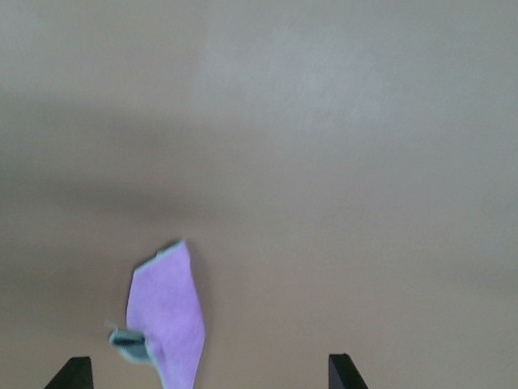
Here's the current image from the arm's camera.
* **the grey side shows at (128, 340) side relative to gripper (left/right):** Left
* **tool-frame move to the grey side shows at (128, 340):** 142 mm left; 167 mm down; 389 mm forward
